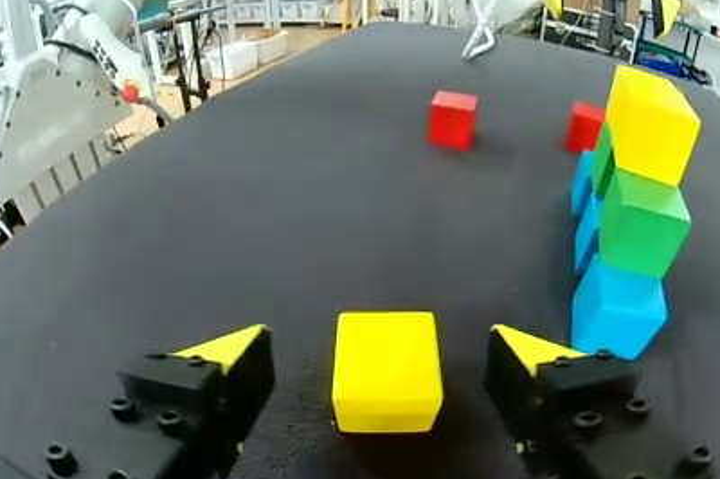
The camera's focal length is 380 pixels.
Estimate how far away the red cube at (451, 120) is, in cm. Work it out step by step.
Physical span ≈ 3.7 cm
Opposite edges: (449, 146), (455, 94)
Span in the image = √((455 − 449)² + (146 − 94)²) = 52 px
Distance from the camera = focal length × physical span ÷ span in the image = 380 × 3.7 ÷ 52 = 27.0 cm
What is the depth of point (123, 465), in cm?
3.7
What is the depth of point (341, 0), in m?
4.049
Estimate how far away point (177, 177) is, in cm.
22.7
